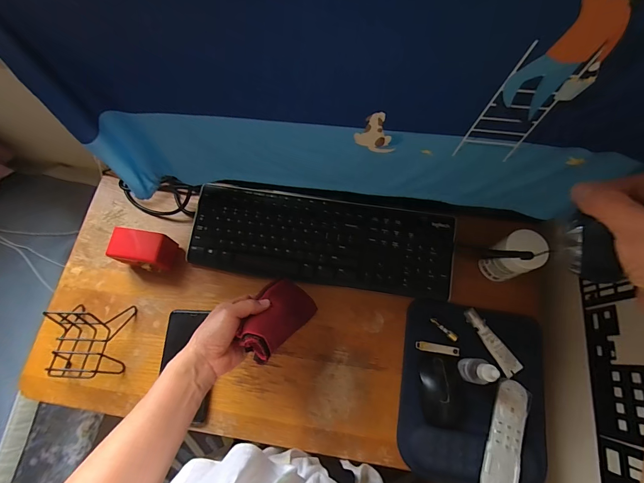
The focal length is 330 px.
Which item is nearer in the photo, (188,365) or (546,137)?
(546,137)

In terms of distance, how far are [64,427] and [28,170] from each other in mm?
680

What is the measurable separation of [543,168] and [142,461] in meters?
0.514

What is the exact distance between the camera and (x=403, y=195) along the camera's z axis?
465mm

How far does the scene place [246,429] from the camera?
1.626 feet

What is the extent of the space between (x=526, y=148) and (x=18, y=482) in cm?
114.8

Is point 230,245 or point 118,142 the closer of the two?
point 118,142

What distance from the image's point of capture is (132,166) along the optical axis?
45.9 centimetres

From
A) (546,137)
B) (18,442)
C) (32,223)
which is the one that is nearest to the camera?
(546,137)

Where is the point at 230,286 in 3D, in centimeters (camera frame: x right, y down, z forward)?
(-15.1, 7.4, 55.3)

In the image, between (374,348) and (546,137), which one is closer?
(546,137)

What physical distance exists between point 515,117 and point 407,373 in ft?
1.222

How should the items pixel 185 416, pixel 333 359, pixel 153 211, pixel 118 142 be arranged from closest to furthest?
1. pixel 185 416
2. pixel 118 142
3. pixel 333 359
4. pixel 153 211

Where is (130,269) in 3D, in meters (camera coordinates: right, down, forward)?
(-0.329, 0.047, 0.572)

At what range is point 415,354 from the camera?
1.658 ft

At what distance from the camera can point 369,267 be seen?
53.9 centimetres

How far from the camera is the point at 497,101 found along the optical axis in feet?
0.939

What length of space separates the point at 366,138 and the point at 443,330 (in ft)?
1.050

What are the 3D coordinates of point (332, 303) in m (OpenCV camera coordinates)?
(0.018, 0.100, 0.536)

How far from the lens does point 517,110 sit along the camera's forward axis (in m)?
0.294

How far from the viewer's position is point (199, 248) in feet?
1.833

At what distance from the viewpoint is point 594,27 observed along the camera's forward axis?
0.218 metres

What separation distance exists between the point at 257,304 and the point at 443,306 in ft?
0.945
